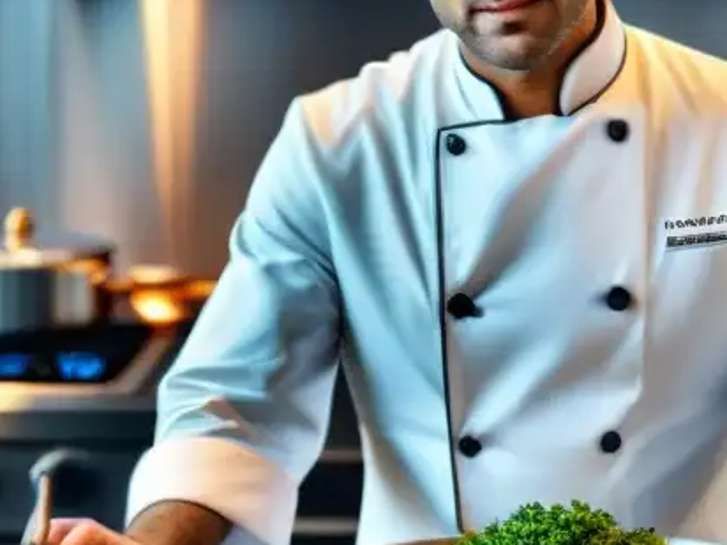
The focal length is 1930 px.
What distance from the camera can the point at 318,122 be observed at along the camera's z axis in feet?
7.47

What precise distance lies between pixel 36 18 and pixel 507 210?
1748 mm

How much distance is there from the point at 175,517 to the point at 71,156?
1.87 meters

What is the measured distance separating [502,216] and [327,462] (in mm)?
898

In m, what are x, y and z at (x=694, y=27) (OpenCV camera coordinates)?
(0.61, -0.46, 3.53)

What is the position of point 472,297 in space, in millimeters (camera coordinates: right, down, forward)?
(123, 28, 2195)

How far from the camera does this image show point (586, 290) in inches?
85.3

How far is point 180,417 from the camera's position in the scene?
2.04 meters

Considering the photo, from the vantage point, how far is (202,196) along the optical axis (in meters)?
3.66

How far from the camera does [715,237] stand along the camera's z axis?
216 cm

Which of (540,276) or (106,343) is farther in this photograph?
(106,343)

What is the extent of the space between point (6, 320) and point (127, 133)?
0.54 m

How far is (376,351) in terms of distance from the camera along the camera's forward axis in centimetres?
224

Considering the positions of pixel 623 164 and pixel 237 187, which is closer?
pixel 623 164

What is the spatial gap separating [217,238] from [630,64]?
1.54 m

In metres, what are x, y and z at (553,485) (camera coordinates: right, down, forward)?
(0.21, 0.24, 2.18)

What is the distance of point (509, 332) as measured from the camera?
7.18 ft

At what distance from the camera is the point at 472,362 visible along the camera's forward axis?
7.23 feet

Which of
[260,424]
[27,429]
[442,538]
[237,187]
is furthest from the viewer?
[237,187]

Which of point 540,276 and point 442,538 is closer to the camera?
point 442,538

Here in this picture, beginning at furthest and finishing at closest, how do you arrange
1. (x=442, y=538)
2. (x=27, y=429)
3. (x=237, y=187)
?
(x=237, y=187)
(x=27, y=429)
(x=442, y=538)

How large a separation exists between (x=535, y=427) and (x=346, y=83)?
473 mm

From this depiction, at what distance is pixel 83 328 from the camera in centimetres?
331
